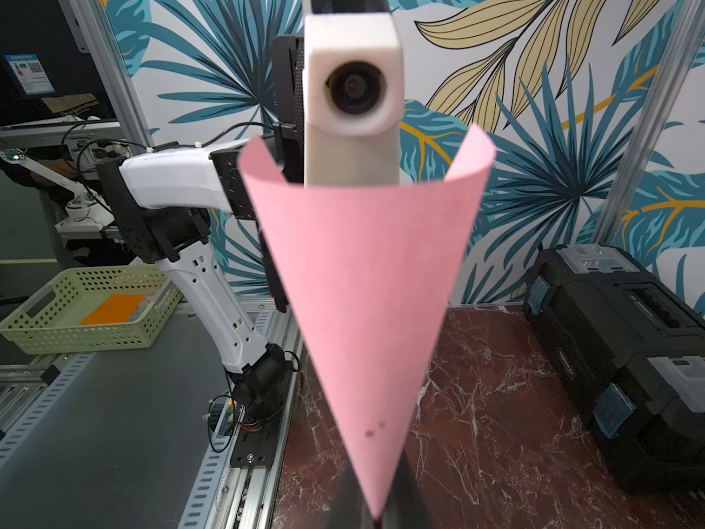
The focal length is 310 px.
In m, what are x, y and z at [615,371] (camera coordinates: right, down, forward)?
(0.402, 0.152, 0.445)

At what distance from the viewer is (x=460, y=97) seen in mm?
584

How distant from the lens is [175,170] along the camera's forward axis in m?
0.33

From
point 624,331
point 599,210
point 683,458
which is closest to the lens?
point 683,458

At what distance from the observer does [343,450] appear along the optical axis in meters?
0.55

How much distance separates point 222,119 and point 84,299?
0.63 metres

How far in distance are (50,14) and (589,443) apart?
1244mm

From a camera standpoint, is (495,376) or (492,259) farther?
(492,259)

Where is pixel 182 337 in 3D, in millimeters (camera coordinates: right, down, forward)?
(-400, 161, 781)

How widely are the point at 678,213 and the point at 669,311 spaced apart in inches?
7.46

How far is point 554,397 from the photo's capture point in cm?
58.4

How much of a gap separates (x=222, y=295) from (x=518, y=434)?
1.793ft

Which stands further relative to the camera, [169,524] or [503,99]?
[503,99]

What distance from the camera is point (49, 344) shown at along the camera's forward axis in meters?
0.75

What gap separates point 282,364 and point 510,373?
0.46 meters

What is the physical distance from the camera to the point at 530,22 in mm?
513

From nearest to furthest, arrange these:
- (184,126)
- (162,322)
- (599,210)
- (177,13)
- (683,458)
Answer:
(683,458)
(177,13)
(184,126)
(599,210)
(162,322)

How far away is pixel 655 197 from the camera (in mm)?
587

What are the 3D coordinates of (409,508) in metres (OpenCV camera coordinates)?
(0.012, 0.046, 0.063)

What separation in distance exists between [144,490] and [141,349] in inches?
12.48

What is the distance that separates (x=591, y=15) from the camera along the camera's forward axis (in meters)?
0.50

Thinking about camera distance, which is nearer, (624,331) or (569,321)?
(624,331)

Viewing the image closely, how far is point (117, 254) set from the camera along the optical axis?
127.4 cm
